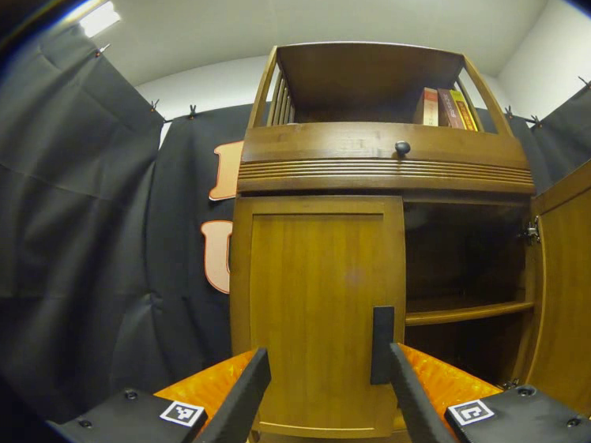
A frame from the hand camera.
Operator: What's the camera depth reading for the inner shelf near (466, 312) (inches)? Number only.
Robot: 12.8
Operator: I'd like the distance from the camera to the dark vertical handle near (382, 343). Report lengths in inches. Number only.
Robot: 11.9
Operator: If I'm looking through this camera, how far away is the wooden shoe cabinet near (376, 160) (inches)? Number only.
Robot: 15.9
